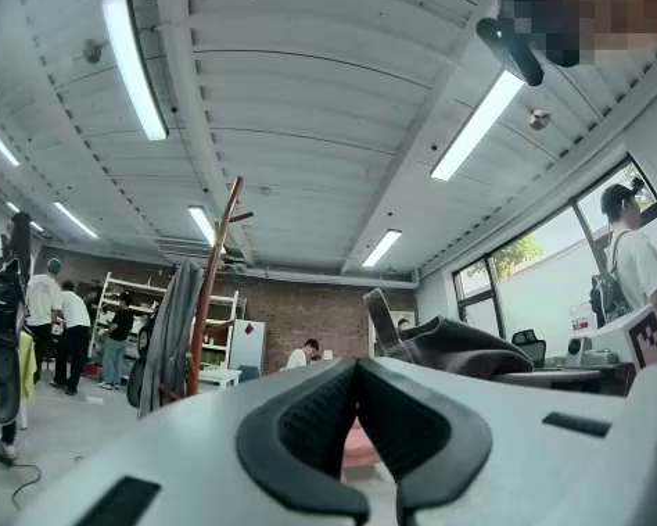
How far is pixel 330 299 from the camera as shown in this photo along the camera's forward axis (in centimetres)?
449.5

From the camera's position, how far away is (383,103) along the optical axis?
1.416 m

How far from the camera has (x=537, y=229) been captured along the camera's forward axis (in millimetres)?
2125

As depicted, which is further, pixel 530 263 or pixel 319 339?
pixel 319 339

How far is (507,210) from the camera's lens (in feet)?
7.431

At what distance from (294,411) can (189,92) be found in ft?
7.044

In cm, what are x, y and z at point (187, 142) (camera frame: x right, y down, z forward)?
(-150.8, -124.1, 182.3)

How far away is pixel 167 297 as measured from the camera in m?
0.568

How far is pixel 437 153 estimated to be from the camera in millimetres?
1768

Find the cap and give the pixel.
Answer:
[469,343]

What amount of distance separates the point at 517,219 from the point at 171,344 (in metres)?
3.608

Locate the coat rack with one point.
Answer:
(208,285)

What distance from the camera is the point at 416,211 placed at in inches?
104.66

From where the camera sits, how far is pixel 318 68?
3.964ft

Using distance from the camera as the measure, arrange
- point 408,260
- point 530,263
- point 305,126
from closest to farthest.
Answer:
point 305,126
point 530,263
point 408,260

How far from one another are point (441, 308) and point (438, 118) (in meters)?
3.483

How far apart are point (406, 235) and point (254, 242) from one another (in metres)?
2.714

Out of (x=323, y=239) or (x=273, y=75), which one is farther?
(x=323, y=239)

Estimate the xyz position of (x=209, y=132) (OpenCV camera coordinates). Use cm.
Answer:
(-119.4, -125.9, 173.6)
